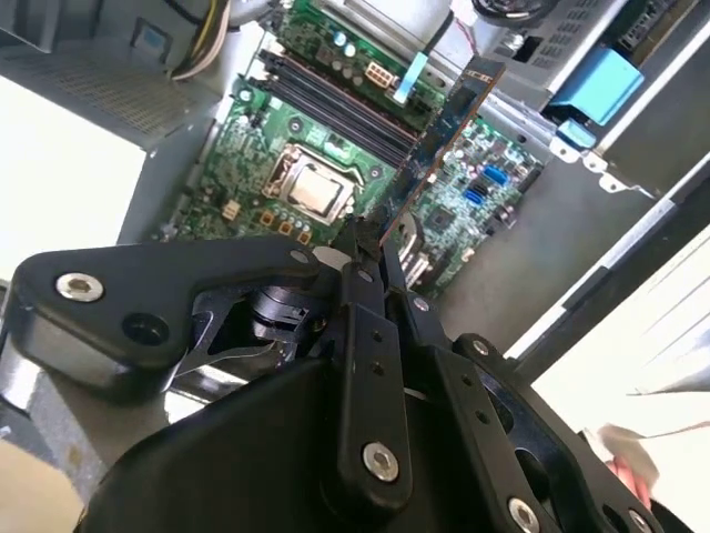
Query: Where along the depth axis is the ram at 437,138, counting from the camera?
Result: 14.7 cm
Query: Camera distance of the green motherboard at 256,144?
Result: 35.7 cm
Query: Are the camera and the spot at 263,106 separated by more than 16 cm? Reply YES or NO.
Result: YES
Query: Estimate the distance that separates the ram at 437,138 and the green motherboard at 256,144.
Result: 24.2 cm
